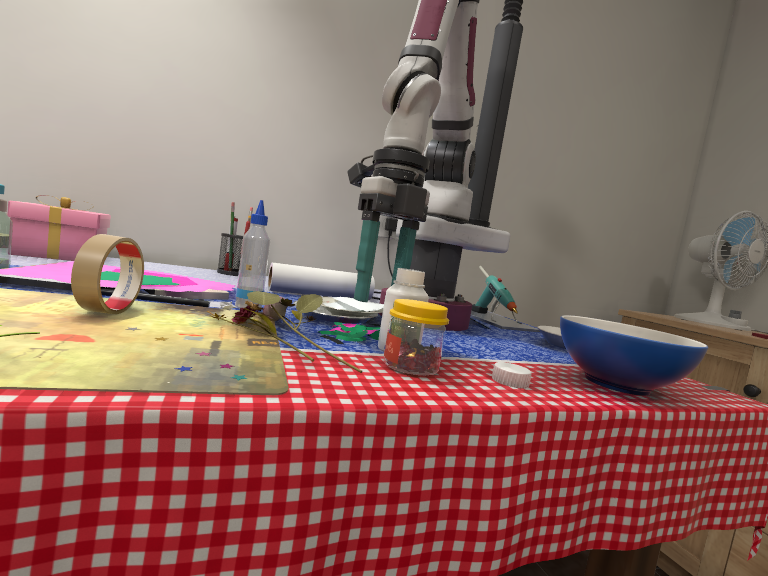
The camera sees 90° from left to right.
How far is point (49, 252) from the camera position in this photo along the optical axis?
0.749 meters

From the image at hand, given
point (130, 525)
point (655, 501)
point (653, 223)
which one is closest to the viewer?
point (130, 525)

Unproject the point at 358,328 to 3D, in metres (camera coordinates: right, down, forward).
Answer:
(-0.035, 0.055, 0.528)

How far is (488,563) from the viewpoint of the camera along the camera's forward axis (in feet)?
1.082

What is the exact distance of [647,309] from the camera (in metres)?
1.659

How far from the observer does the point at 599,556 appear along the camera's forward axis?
0.557 metres

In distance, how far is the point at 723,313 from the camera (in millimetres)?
1494

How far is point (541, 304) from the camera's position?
146.0 centimetres

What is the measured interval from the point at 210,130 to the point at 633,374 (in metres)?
1.064

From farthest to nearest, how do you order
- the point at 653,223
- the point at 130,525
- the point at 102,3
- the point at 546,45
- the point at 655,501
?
the point at 653,223
the point at 546,45
the point at 102,3
the point at 655,501
the point at 130,525

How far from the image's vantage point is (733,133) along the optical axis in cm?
153.1

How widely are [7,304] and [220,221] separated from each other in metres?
0.684

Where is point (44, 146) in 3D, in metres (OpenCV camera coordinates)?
(-0.792, -0.330, 0.900)

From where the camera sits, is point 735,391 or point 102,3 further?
point 735,391

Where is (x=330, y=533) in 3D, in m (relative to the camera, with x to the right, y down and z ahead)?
(-0.039, 0.180, 0.282)

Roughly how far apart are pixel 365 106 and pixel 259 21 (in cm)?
34.1

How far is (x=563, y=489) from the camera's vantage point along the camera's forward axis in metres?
0.358

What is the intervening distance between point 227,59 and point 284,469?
1.082m

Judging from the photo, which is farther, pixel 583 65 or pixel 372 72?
pixel 583 65

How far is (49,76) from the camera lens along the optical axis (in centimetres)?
88.5

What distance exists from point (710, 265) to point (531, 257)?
62.7 centimetres

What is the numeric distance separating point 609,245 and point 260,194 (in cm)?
132.6

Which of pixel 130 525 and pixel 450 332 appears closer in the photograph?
pixel 130 525
